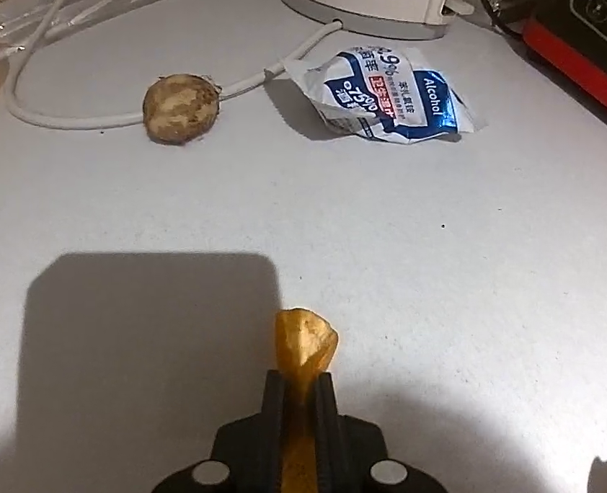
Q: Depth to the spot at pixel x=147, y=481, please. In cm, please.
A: 11.6 cm.
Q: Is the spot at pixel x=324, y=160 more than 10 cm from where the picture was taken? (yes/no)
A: Yes.
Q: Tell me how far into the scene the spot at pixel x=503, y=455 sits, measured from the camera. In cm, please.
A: 13.3 cm.
